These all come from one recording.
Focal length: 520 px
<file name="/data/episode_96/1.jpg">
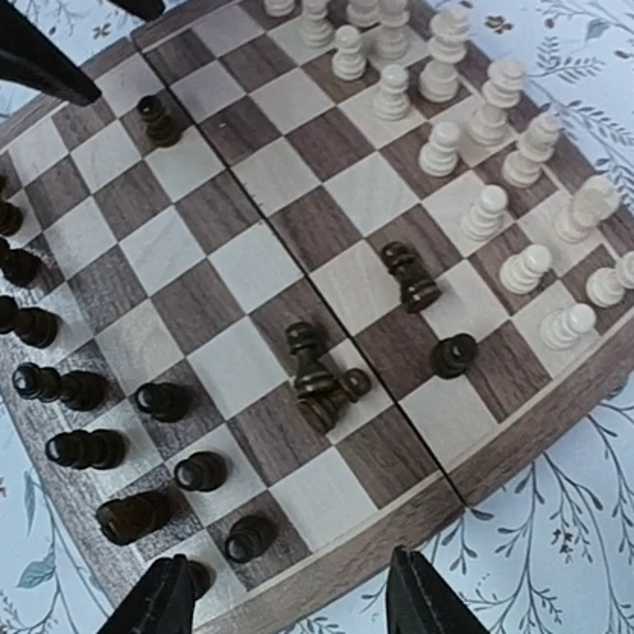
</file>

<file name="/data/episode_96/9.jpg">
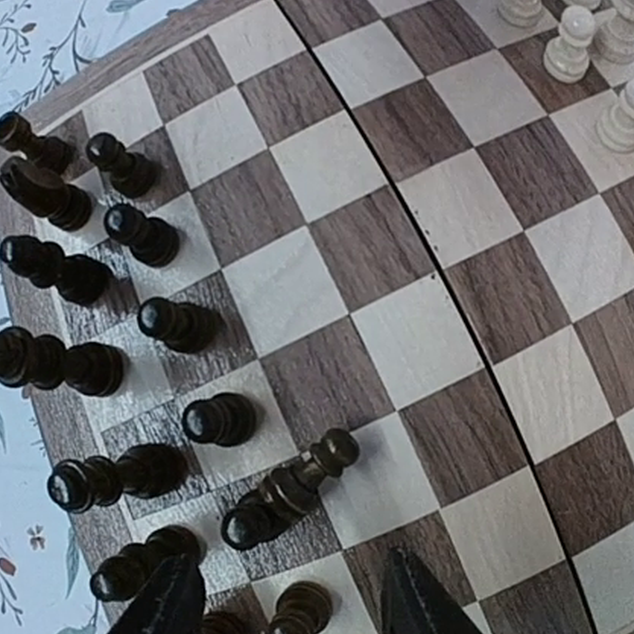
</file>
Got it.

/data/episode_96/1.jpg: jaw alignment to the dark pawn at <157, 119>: left by 5.4 cm, up by 7.3 cm
